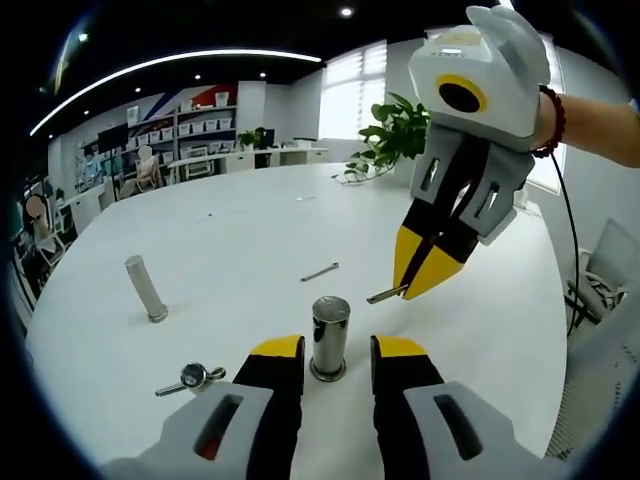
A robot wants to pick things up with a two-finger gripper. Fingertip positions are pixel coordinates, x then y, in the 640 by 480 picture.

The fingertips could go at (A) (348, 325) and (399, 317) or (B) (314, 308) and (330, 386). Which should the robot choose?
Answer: B

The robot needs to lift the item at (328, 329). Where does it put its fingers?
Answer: [[280, 340], [376, 346]]

